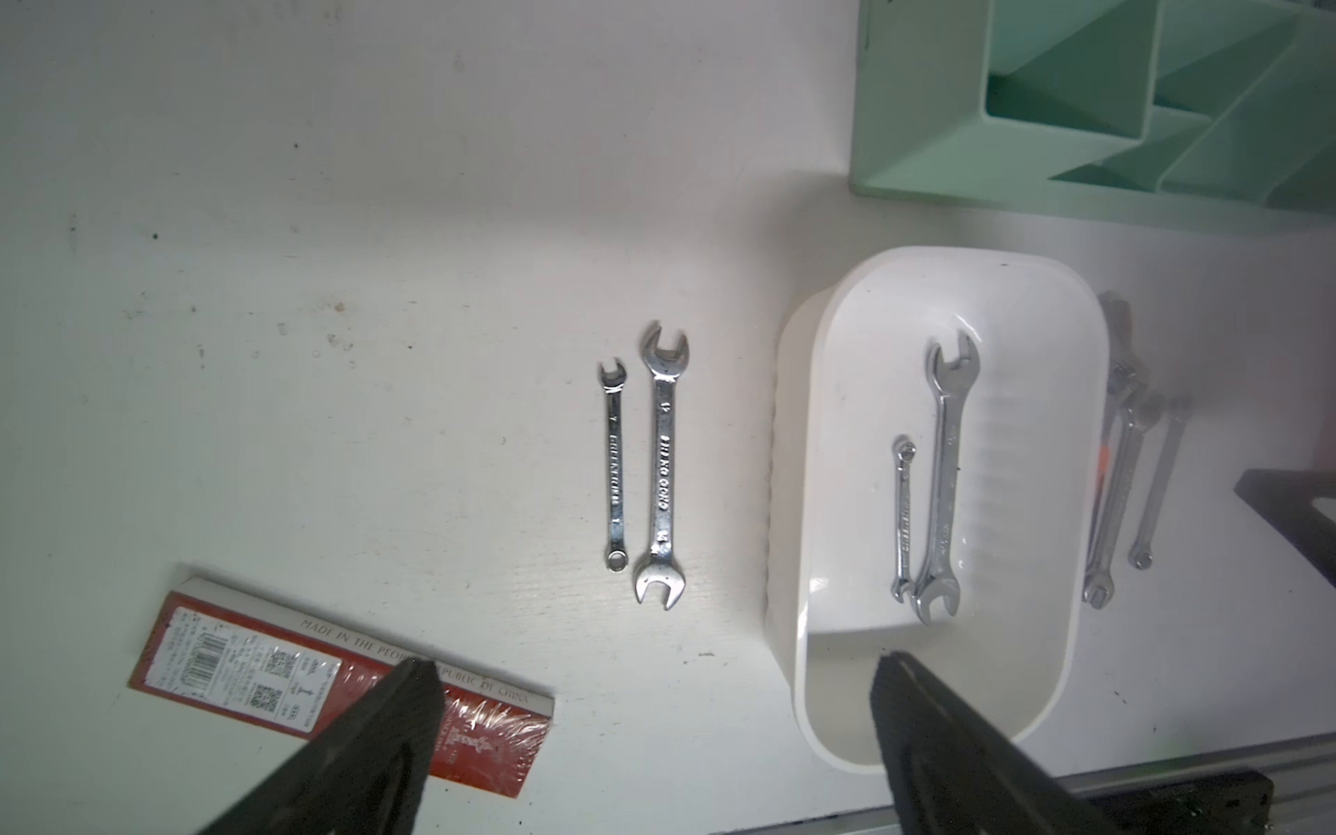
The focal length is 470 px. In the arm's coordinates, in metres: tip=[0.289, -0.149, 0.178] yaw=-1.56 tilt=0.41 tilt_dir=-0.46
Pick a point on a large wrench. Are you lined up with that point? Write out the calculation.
Large wrench: at (656, 569)
Where the gripper would land: (602, 474)
Gap right in the image: about 0.030 m
Gap up in the image: about -0.052 m
Image right, in the arm's axes = (cos(yaw), sin(yaw)) = (cos(-1.56), sin(-1.56)) = (0.011, -1.000)
Image up, in the arm's axes = (-sin(yaw), cos(yaw)) = (1.000, 0.011)
Move = gap right * image right + gap up * image up = 0.030 * (0.011, -1.000) + (-0.052) * (1.000, 0.011) = (-0.052, -0.031) m
Target = tip + move = (0.289, -0.149) + (-0.052, -0.031) = (0.237, -0.180) m
Length of the move = sqrt((-0.052)^2 + (-0.031)^2) = 0.061 m
Lined up (within 0.02 m)? 0.061 >= 0.02, so no
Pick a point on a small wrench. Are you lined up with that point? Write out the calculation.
Small wrench: at (1180, 407)
Where the gripper would land: (602, 474)
Gap right in the image: about 0.413 m
Gap up in the image: about 0.029 m
Image right, in the arm's axes = (cos(yaw), sin(yaw)) = (cos(-1.56), sin(-1.56)) = (0.011, -1.000)
Image up, in the arm's axes = (-sin(yaw), cos(yaw)) = (1.000, 0.011)
Move = gap right * image right + gap up * image up = 0.413 * (0.011, -1.000) + 0.029 * (1.000, 0.011) = (0.034, -0.413) m
Target = tip + move = (0.289, -0.149) + (0.034, -0.413) = (0.323, -0.562) m
Length of the move = sqrt(0.034^2 + (-0.413)^2) = 0.414 m
Lined up (within 0.02 m)? 0.414 >= 0.02, so no
